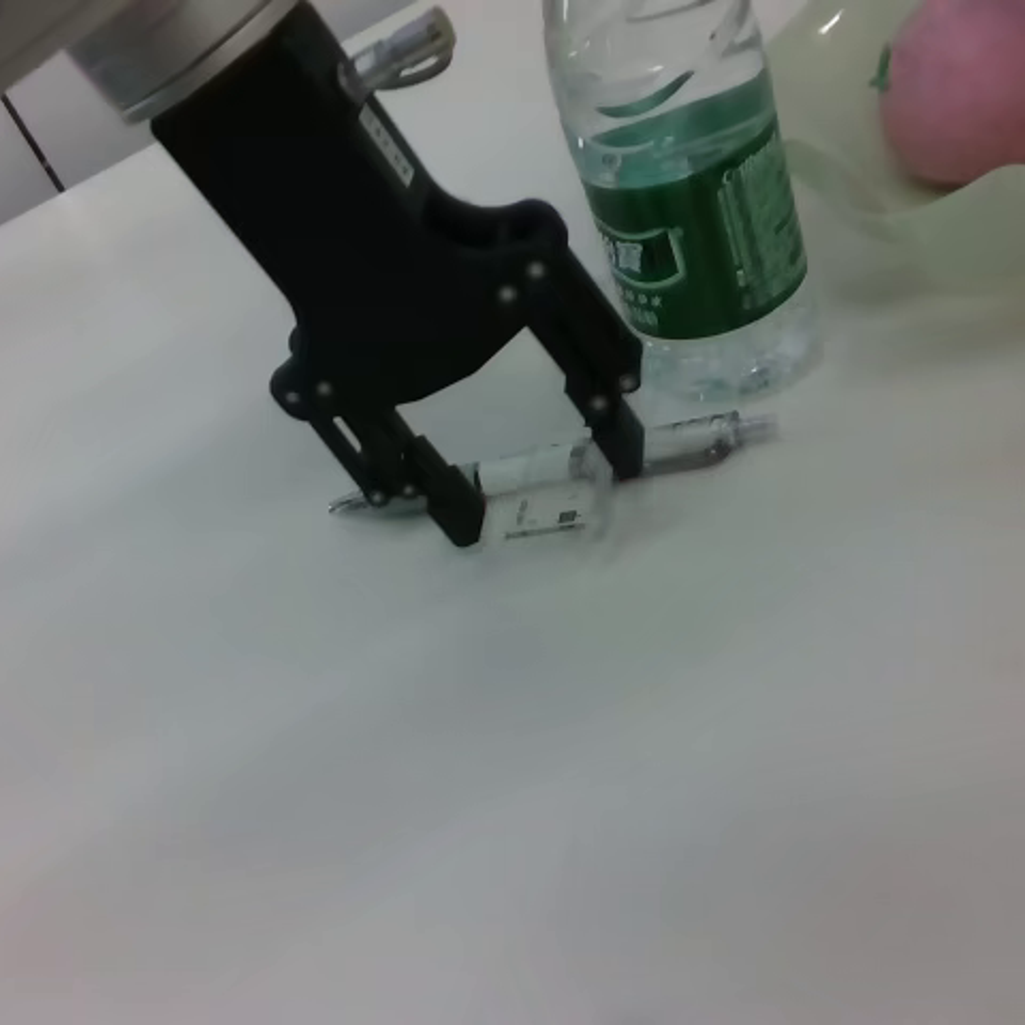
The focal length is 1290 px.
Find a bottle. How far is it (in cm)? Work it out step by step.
Position in the image: (660, 80)
Edge pixels: (592, 210), (787, 171)
Size in the image = sqrt((787 - 592)**2 + (210 - 171)**2) = 199 px
Actual size ~ 5.7 cm
Distance from the camera = focal length * actual size / size in the image = 1290 * 5.7 / 199 = 36.9 cm
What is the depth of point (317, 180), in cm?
30.1
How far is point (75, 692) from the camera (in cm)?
42.1
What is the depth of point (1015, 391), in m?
0.378
